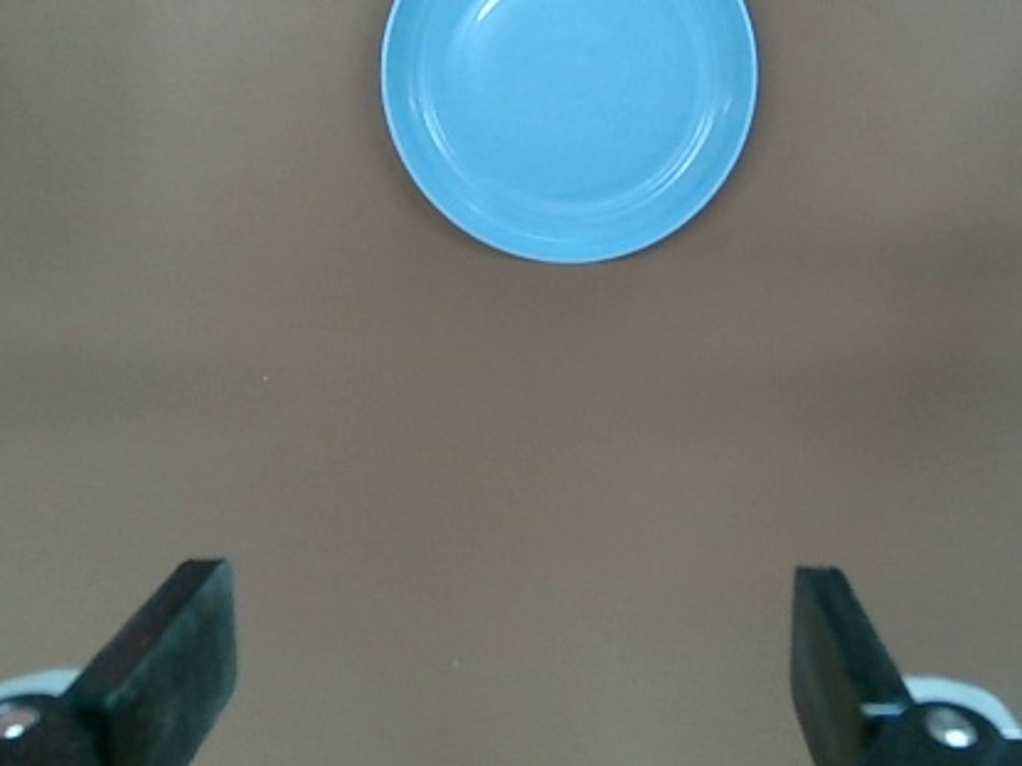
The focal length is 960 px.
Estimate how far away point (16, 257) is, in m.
0.55
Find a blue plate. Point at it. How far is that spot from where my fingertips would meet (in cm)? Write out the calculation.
Where the fingertips would meet: pixel (522, 590), depth: about 16.4 cm
Blue plate: pixel (570, 67), depth: about 52.3 cm
Forward = object depth - fingertip depth = 52.3 - 16.4 = 35.9 cm
Right of the fingertips: about 0.3 cm
Down from the fingertips: about -15.6 cm
Total distance = sqrt(forward^2 + right^2 + down^2) = sqrt(35.9^2 + 0.3^2 + (-15.6)^2) = 39.1 cm
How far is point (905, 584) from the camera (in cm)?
59.3
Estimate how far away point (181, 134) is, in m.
0.53
